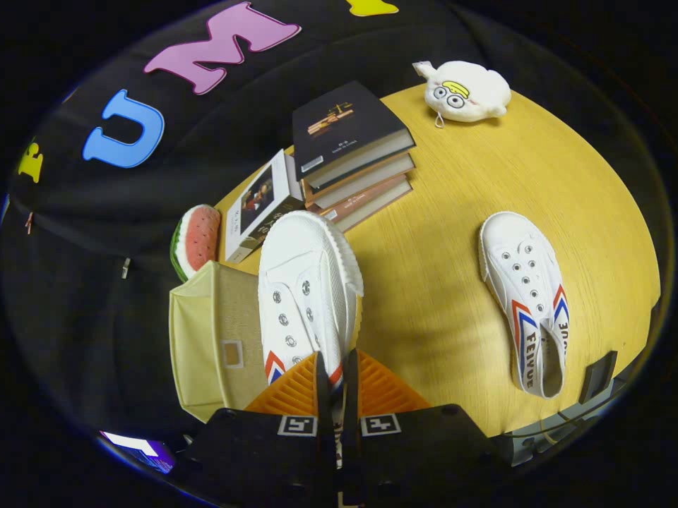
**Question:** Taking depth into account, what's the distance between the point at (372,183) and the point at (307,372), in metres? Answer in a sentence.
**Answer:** Going straight from the point at (372,183) to the point at (307,372) covers 0.299 metres.

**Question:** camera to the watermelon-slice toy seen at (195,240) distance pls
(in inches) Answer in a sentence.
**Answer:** Seen from the camera, the watermelon-slice toy seen at (195,240) lies at a depth of 21.6 inches.

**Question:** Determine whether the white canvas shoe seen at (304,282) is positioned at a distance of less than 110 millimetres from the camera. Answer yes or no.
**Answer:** no

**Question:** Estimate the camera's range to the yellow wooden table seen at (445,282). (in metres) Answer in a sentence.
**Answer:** The yellow wooden table seen at (445,282) lies at roughly 0.277 metres from the camera.

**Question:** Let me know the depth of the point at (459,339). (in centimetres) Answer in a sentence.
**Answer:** Relative to the camera, the point at (459,339) sits at a depth of 24.0 centimetres.

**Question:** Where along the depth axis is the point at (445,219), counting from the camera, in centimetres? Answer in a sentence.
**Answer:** In camera coordinates, the point at (445,219) has a depth of 30.4 centimetres.

